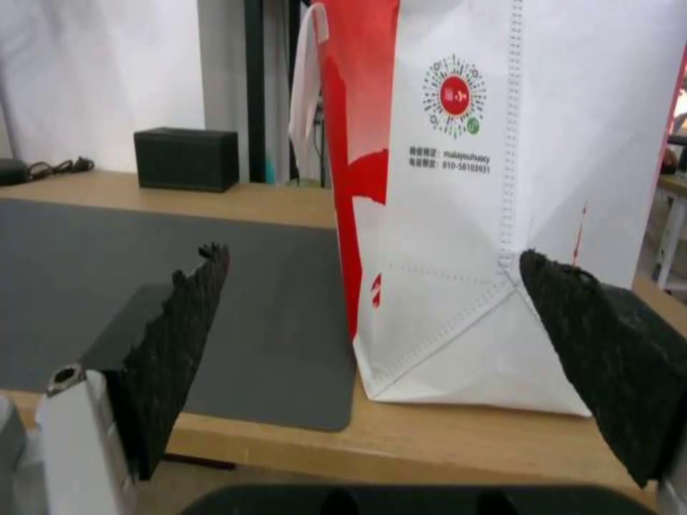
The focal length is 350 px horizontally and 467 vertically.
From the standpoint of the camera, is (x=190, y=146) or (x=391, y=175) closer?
(x=391, y=175)

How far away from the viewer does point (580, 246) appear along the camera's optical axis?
0.256 m

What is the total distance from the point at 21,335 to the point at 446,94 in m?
0.457

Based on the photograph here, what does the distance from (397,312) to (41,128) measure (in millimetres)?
1114

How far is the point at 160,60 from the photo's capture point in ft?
2.803

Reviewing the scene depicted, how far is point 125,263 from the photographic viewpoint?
50.7 cm

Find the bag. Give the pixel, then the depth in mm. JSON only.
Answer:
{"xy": [502, 214], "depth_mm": 255}

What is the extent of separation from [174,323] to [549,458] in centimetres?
29.7

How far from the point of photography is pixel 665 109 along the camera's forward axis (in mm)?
237

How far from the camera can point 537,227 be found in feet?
0.837

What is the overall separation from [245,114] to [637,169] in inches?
40.70

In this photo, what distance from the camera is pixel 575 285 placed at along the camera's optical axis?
9.5 centimetres

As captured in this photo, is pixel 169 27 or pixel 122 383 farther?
pixel 169 27

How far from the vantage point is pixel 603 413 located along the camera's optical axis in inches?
3.41

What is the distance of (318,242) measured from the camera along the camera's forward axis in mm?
611

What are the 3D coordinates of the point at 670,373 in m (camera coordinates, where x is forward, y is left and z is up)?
(0.071, -0.067, -0.017)

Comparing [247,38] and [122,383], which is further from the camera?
[247,38]

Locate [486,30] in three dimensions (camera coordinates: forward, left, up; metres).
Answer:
(0.239, -0.099, 0.120)
